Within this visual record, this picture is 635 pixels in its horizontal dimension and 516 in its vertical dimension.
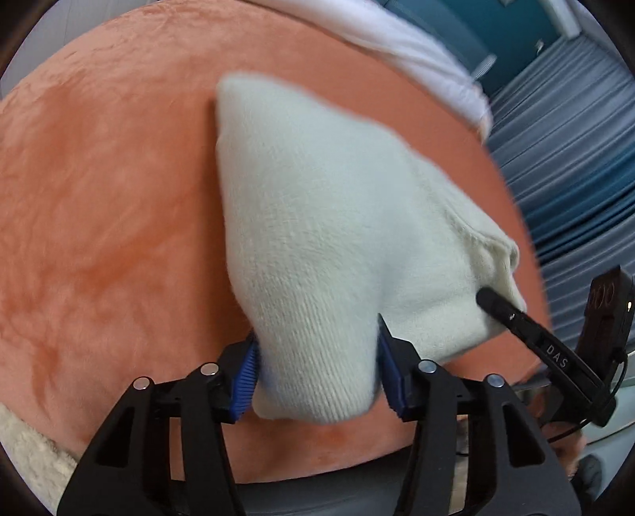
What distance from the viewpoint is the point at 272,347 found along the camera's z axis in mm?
95

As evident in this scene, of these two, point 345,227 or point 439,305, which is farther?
point 439,305

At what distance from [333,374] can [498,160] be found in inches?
78.85

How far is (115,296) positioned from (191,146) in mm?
137

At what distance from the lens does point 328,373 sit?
0.086 metres

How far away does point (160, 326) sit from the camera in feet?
0.389

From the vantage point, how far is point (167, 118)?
0.556ft

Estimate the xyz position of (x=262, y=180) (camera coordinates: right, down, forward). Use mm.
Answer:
(-29, -41, 121)

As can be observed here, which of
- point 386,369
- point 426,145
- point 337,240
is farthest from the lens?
point 426,145

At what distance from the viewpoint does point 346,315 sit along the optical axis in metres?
0.096

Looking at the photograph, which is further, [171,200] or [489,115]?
[489,115]

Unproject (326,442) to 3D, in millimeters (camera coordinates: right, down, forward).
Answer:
(6, 139, 145)

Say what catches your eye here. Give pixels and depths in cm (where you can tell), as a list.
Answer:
- orange plush blanket [99, 198]
- cream fleece [28, 444]
- small cream knitted garment [317, 222]: 10.8 cm

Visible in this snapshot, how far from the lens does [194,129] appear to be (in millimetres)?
181

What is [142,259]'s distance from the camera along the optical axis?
0.125 m

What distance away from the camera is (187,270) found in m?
0.140

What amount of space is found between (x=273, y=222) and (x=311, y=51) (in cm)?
55.6

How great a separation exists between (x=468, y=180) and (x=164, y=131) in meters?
0.677
